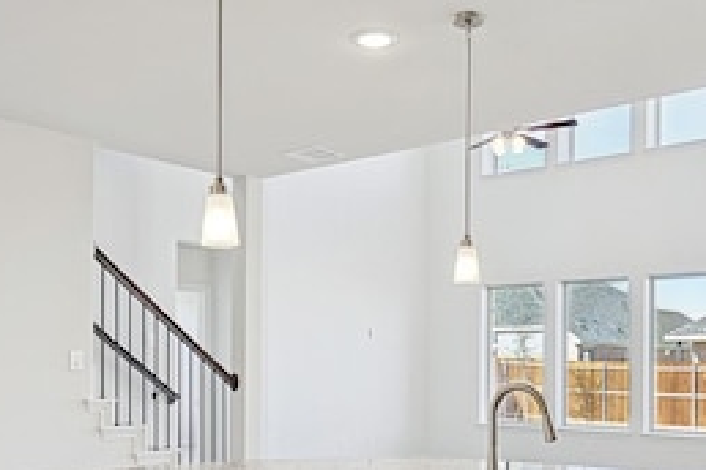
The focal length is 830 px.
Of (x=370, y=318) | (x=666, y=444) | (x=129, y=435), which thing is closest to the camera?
(x=129, y=435)

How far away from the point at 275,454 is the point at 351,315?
66.1 inches

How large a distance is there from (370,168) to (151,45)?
5263mm

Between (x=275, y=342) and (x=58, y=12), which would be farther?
(x=275, y=342)

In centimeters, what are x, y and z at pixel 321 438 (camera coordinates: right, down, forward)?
(-30, 197, 774)

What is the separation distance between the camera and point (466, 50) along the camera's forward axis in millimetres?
3531

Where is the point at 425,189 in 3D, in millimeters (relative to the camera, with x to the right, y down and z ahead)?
(803, -448, 9377)

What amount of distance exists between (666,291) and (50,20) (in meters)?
5.90

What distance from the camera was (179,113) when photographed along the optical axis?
4441 millimetres

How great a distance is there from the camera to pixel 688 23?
3231 mm

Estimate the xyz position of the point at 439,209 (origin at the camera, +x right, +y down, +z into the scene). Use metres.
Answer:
(0.95, -0.24, 9.29)

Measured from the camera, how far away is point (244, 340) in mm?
5547

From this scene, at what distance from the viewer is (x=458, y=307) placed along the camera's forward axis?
8926mm

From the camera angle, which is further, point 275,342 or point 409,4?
point 275,342

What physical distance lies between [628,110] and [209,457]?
16.0 ft

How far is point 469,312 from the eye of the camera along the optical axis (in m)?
8.82

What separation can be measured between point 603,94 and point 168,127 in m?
2.28

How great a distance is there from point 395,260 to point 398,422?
1.71m

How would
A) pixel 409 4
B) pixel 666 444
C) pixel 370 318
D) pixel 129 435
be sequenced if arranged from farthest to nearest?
1. pixel 370 318
2. pixel 666 444
3. pixel 129 435
4. pixel 409 4

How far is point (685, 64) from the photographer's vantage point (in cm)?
365

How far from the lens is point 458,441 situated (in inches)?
339

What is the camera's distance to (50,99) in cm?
422

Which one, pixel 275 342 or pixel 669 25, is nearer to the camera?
pixel 669 25
